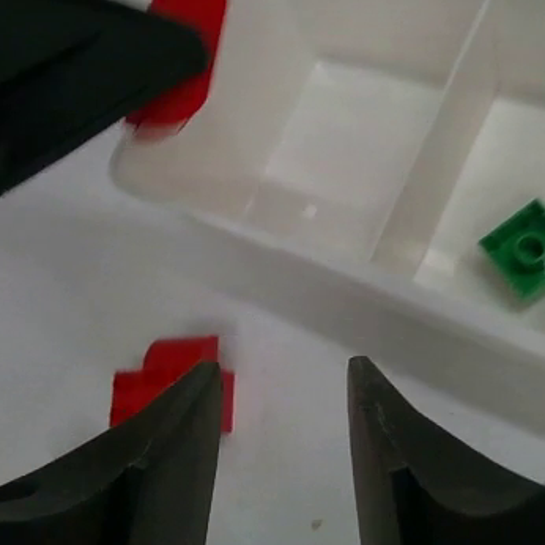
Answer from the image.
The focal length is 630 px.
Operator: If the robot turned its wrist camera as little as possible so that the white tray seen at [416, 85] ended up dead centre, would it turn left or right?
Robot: right
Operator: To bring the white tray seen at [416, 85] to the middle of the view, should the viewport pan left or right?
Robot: right
